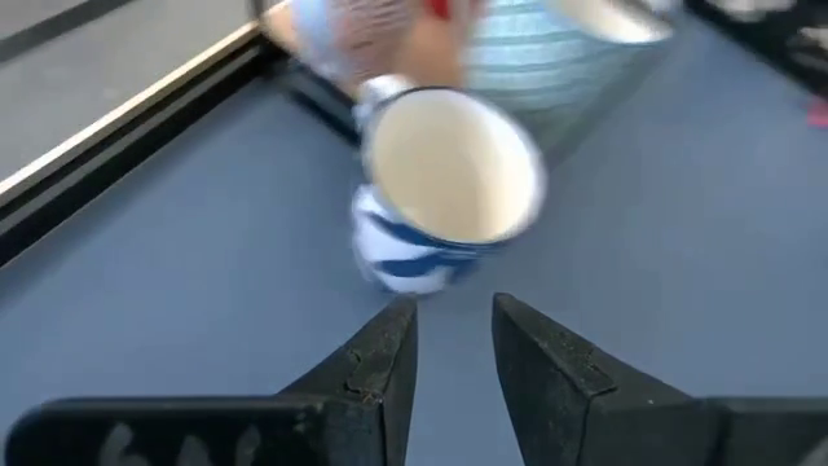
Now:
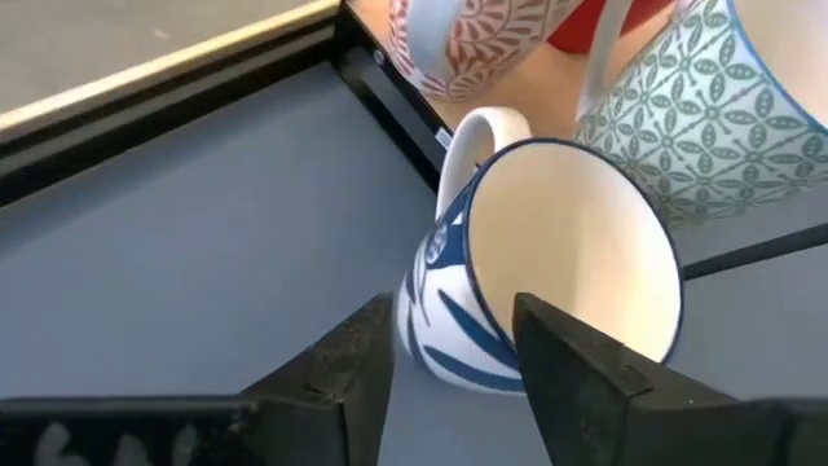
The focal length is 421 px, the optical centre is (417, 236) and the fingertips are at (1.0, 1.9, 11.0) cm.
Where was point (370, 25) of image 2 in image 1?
[280, 38]
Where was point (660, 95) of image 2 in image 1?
[505, 36]
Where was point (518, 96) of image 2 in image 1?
[412, 65]
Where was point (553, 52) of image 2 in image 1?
[436, 22]
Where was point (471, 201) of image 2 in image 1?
[375, 151]
